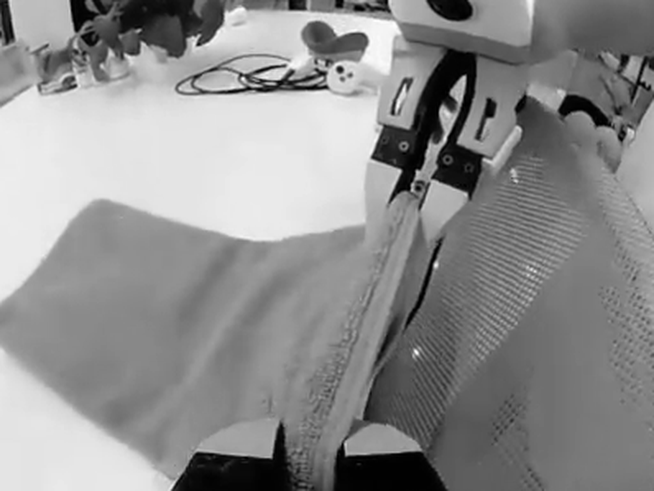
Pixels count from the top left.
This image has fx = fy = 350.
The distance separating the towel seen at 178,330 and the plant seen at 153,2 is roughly 0.638 m.
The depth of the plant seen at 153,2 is 0.490 m.
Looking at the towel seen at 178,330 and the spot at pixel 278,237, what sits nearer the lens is the towel seen at 178,330.
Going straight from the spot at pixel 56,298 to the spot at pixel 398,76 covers 0.305 m.
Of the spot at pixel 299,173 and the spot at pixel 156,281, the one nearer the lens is the spot at pixel 156,281.
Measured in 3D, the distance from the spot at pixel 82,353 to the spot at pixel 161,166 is 0.264 m.
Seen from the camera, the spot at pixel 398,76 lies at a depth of 0.178 m.
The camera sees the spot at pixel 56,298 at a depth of 0.226 m.
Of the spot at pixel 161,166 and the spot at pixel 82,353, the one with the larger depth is the spot at pixel 161,166.
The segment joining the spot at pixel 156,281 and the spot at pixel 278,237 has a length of 0.116 m.
